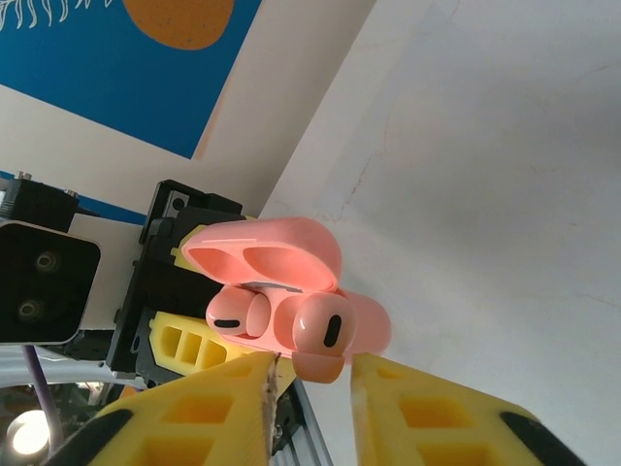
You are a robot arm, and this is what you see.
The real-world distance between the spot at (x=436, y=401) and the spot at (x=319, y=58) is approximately 25.0 in.
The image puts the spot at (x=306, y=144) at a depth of 23.1 in.
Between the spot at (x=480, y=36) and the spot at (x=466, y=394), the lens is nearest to the spot at (x=466, y=394).
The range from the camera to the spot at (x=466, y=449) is 2.3 in.
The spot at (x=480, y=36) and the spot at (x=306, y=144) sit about 11.4 in from each other.
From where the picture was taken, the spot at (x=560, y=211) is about 9.7 in away.
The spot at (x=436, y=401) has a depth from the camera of 2.8 in.
